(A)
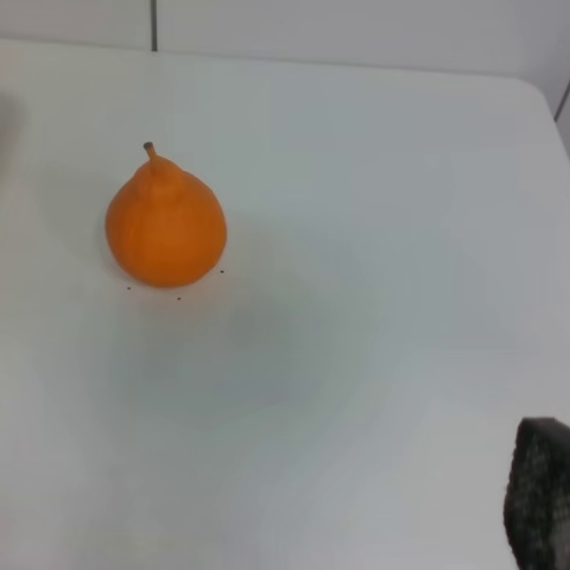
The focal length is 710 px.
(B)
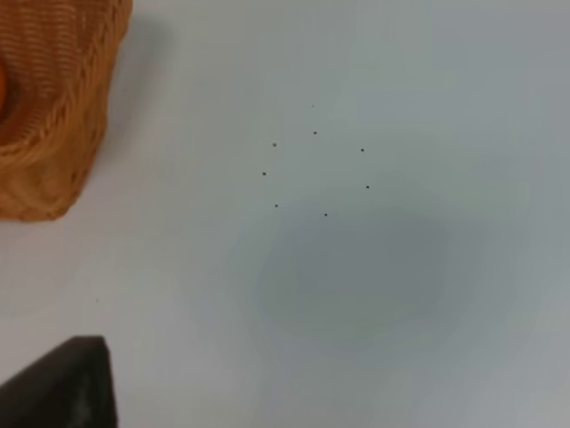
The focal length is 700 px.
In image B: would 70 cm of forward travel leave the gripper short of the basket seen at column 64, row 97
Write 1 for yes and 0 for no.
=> 0
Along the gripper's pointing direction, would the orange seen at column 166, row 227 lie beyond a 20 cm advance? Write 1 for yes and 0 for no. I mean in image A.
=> 1
